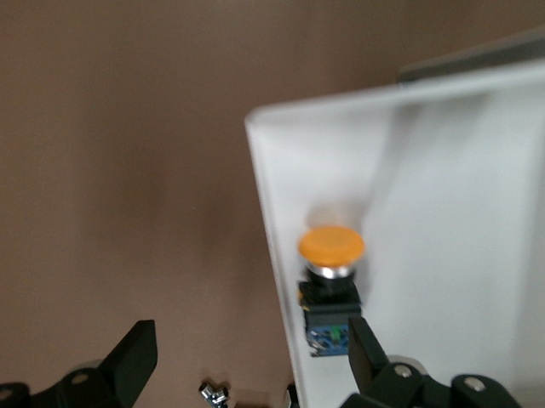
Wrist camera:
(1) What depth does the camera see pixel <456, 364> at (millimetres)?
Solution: Looking through the camera, pixel <456, 364> is about 262 millimetres away.
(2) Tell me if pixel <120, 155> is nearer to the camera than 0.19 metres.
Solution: no
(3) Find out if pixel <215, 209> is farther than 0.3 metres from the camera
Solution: yes
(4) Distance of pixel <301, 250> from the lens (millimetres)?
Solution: Pixel <301, 250> sits 216 millimetres from the camera.
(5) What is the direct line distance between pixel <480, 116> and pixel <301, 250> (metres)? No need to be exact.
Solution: In the real scene, pixel <480, 116> and pixel <301, 250> are separated by 0.14 metres, point to point.
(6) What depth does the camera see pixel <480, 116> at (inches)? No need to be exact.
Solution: Relative to the camera, pixel <480, 116> sits at a depth of 8 inches.
